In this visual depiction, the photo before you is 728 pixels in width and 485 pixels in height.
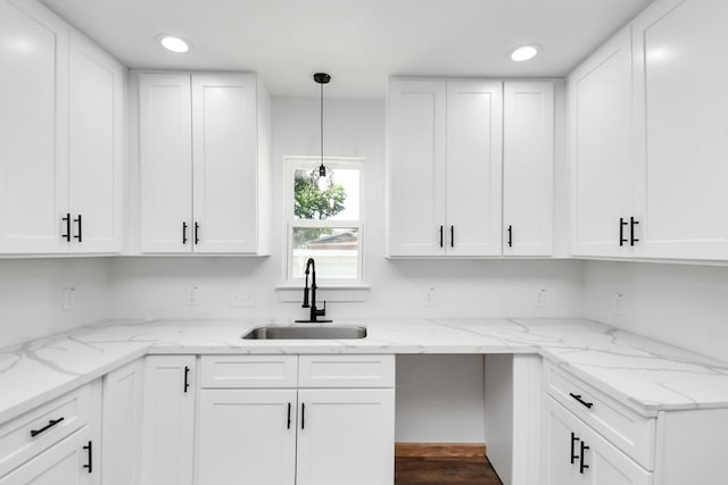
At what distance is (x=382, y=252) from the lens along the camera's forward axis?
2.54 m

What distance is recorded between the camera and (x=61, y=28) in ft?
5.35

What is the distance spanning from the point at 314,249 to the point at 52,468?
5.50ft

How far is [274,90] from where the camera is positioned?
242cm

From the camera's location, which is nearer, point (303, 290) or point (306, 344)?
point (306, 344)

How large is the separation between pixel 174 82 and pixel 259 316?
1531mm

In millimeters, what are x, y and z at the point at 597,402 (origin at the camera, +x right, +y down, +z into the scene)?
(889, 610, 1383)

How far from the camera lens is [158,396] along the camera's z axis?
178 cm

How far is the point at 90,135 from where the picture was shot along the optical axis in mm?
1811

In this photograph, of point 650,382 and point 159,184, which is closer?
point 650,382

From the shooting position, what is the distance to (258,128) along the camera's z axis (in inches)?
86.0

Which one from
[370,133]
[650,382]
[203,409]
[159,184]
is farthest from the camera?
[370,133]

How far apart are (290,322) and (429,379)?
3.36 feet

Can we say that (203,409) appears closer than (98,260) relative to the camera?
Yes

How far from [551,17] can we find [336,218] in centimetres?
164

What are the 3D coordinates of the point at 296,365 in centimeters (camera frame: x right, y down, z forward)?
(-34, 61, 181)

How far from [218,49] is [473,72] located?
56.1 inches

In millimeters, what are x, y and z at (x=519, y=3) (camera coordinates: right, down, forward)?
(665, -1023, 1558)

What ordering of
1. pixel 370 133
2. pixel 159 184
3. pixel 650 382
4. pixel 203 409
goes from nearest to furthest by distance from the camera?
pixel 650 382, pixel 203 409, pixel 159 184, pixel 370 133

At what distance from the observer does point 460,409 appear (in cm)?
248

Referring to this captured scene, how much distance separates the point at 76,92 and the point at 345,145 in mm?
1475

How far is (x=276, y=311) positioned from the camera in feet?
8.11

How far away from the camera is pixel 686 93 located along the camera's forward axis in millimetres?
1345
